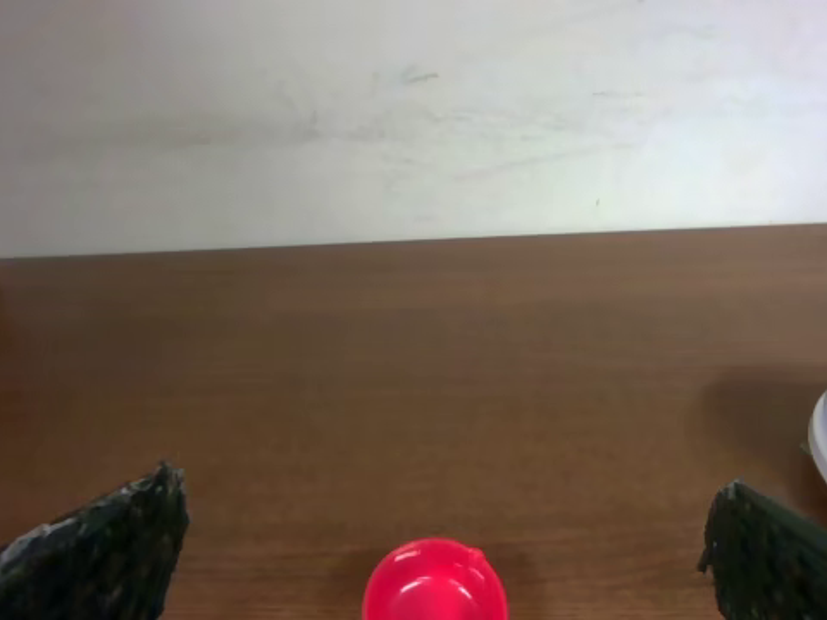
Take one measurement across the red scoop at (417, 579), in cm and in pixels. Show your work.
Actual size ≈ 5.4 cm
Edge pixels: (371, 579), (498, 579)
Size in pixels = 498 − 371 = 127 px
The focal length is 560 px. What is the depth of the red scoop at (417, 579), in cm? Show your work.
Depth = focal length × actual size ÷ size in pixels = 560 × 5.4 ÷ 127 = 23.8 cm
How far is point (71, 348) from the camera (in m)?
0.465
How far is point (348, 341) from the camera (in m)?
0.453
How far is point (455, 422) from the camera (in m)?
0.364
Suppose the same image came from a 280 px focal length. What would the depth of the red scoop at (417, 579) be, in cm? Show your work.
Depth = focal length × actual size ÷ size in pixels = 280 × 5.4 ÷ 127 = 11.9 cm
